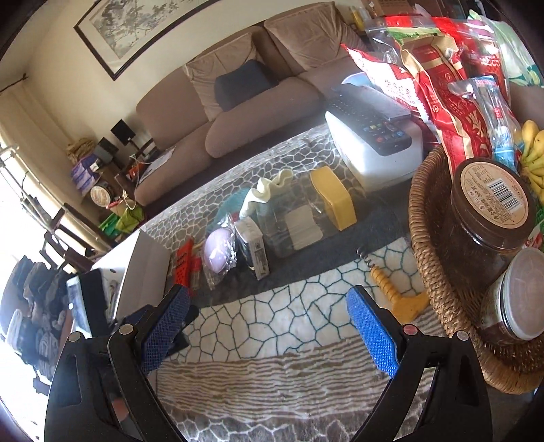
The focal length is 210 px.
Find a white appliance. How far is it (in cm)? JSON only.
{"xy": [371, 156], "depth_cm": 23.9}
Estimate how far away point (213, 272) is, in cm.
35.1
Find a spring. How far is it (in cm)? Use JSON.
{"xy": [391, 289], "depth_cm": 19.0}
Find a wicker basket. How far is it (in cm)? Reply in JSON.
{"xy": [432, 272], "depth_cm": 12.4}
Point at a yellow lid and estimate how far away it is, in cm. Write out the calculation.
Location: (333, 197)
Edges: (323, 202), (347, 190)
Apparent size = sqrt((347 - 323)^2 + (202 - 190)^2) = 27 px
True size ≈ 3.4 cm
Distance from the camera = focal length * true size / apparent size = 210 * 3.4 / 27 = 26.4 cm
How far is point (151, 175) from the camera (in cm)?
111.4
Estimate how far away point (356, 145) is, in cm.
24.3
